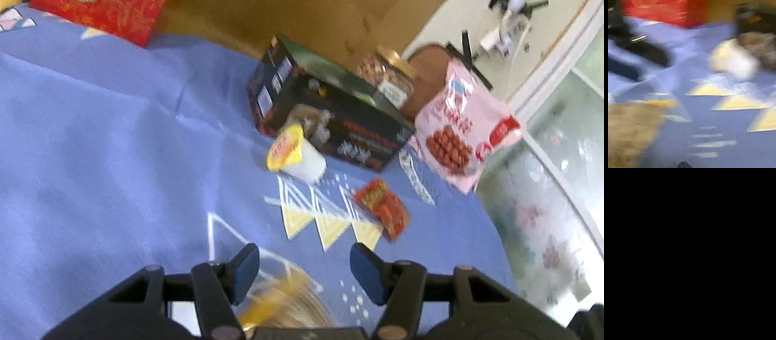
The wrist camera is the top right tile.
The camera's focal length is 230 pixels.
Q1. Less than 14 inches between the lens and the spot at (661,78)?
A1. Yes

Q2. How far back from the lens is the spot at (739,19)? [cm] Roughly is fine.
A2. 32

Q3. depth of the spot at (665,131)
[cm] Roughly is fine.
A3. 20

